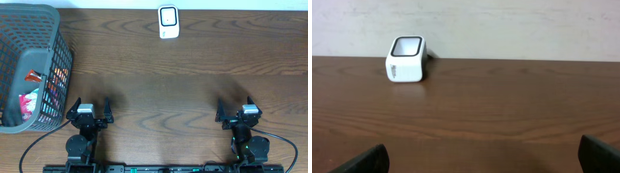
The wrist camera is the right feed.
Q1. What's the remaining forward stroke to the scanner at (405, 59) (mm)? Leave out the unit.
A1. 366

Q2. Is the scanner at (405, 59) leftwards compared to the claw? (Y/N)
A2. Y

